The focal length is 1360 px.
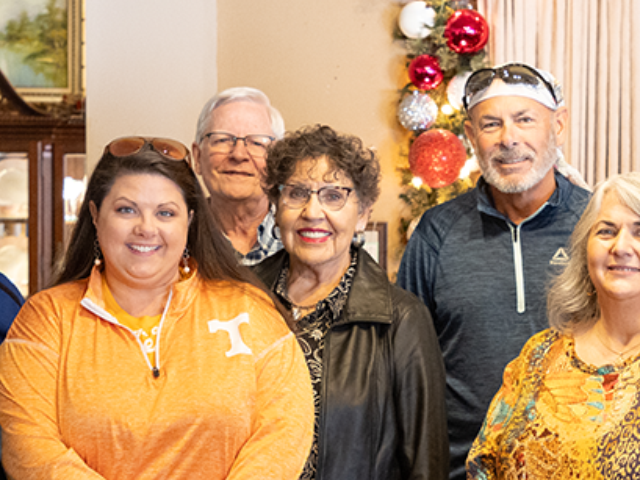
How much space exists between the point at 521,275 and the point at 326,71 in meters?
2.85

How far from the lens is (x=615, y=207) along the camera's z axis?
91.6 inches

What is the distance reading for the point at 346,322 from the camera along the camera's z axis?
2.49 metres

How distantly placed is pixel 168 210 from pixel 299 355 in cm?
33

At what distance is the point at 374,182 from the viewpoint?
261cm

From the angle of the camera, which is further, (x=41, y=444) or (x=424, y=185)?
(x=424, y=185)

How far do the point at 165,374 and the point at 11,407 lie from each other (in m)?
0.26

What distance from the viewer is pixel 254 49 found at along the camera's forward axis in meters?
5.57

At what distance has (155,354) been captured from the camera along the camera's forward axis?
7.42 ft

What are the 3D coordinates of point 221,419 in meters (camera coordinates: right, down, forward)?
(-0.16, 0.30, 2.21)

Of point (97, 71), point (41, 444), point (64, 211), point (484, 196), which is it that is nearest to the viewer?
point (41, 444)

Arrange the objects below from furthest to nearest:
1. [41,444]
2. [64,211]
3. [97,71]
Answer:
1. [64,211]
2. [97,71]
3. [41,444]

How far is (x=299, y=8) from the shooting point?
18.2 feet

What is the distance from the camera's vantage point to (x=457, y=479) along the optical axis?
273 centimetres

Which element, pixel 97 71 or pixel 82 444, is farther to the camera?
pixel 97 71

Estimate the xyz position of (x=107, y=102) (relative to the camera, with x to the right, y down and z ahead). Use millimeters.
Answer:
(-751, -482, 4918)

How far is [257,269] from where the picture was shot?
8.67 ft

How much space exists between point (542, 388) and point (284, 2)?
349 centimetres

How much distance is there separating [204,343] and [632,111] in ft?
11.9

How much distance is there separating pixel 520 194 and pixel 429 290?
28 cm

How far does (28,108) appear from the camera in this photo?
25.9 feet

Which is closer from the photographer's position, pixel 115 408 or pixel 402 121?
pixel 115 408

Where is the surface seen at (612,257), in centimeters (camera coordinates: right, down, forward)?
(50, 3, 229)
